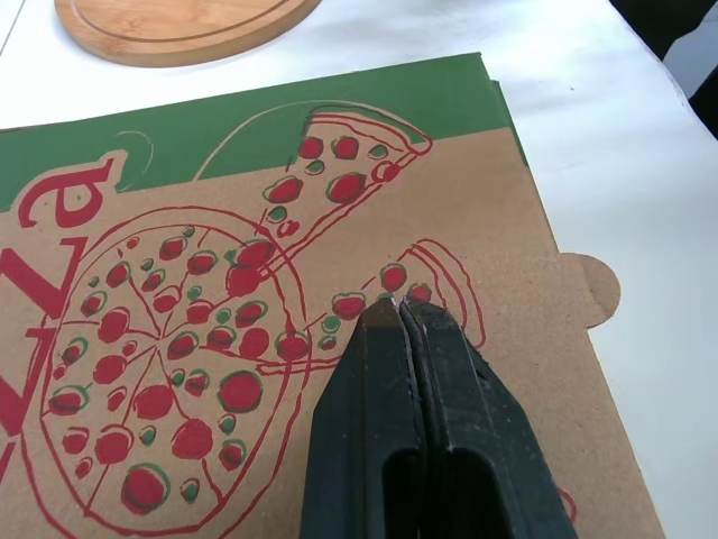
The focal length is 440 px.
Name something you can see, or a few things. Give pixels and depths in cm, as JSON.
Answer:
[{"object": "lid", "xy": [224, 326], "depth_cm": 11.3}]

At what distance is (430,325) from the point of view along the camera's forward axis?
0.08 metres

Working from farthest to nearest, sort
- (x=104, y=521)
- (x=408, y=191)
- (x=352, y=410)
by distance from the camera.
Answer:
(x=408, y=191), (x=104, y=521), (x=352, y=410)

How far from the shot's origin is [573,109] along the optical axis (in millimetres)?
205

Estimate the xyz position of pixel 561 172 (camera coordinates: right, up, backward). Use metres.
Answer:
(0.081, 0.039, -0.176)

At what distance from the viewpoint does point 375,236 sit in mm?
118

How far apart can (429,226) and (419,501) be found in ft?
0.23

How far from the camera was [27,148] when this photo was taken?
164 millimetres

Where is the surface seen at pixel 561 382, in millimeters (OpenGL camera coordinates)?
(41, -23, -90)

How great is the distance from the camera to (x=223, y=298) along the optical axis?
115mm

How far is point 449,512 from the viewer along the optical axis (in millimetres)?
62

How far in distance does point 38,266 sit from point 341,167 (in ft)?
0.31

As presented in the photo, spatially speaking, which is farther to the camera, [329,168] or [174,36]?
[174,36]

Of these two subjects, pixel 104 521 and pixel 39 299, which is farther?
pixel 39 299

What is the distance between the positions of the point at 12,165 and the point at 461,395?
17.7cm

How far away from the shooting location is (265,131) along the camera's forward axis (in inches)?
5.60

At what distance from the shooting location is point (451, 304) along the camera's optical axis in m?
0.10

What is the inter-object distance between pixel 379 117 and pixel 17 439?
0.13 m
